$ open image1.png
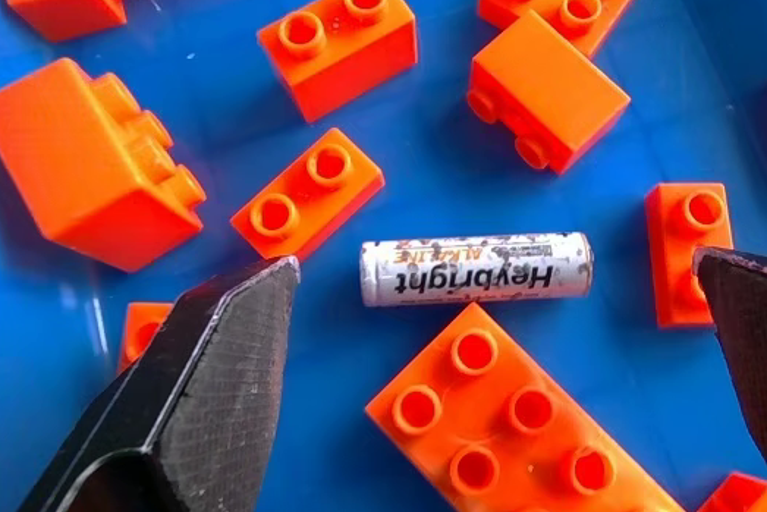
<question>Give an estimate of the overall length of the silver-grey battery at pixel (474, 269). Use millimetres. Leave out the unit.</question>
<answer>49</answer>
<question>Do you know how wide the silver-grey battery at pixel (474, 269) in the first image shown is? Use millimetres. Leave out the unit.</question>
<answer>13</answer>
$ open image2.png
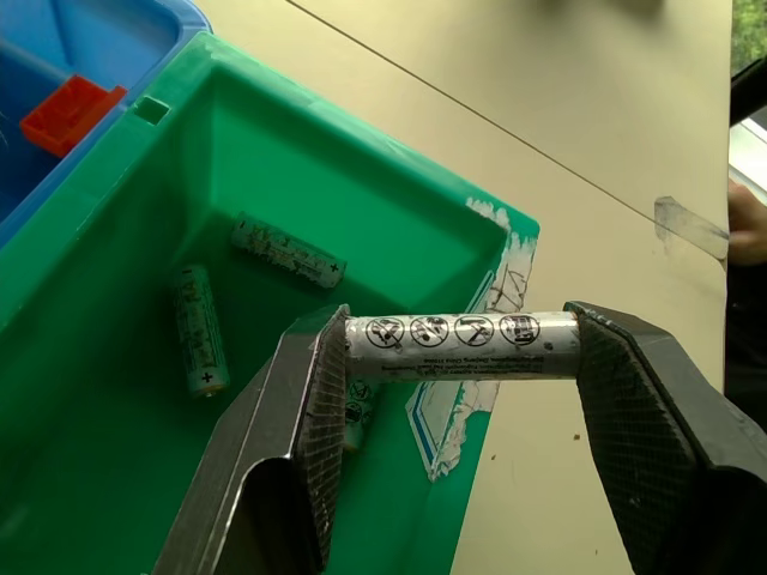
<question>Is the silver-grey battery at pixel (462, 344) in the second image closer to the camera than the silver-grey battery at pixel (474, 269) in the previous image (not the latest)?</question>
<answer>Yes</answer>
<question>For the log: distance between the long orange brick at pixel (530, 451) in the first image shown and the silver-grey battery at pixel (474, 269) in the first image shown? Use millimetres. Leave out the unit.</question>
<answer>37</answer>
